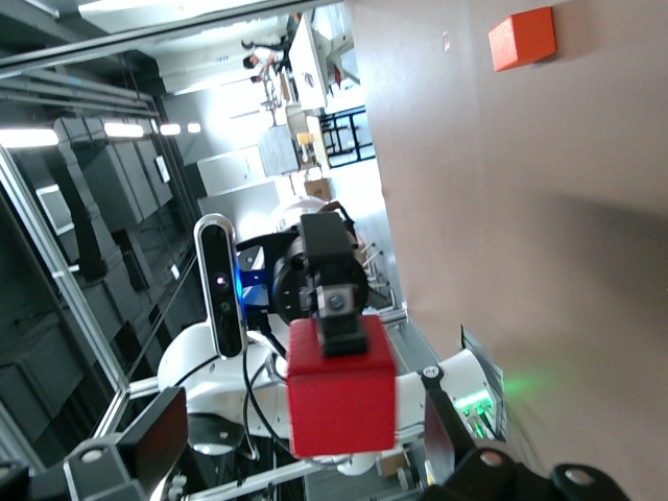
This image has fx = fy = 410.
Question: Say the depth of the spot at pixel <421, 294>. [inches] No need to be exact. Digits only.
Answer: 52

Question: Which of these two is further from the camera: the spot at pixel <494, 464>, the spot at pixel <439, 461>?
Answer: spot at pixel <439, 461>

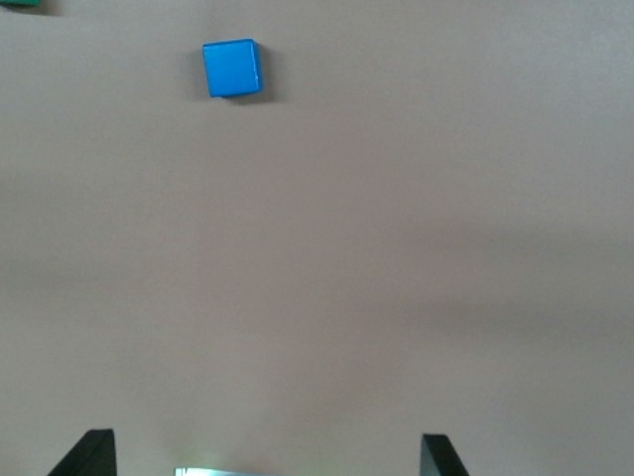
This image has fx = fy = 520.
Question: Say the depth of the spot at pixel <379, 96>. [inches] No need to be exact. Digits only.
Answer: 22

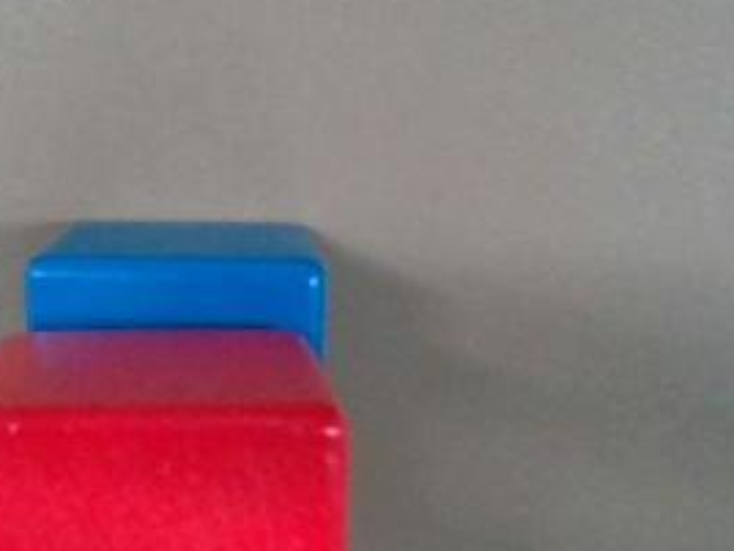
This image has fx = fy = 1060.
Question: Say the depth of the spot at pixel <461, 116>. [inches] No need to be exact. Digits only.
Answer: 9

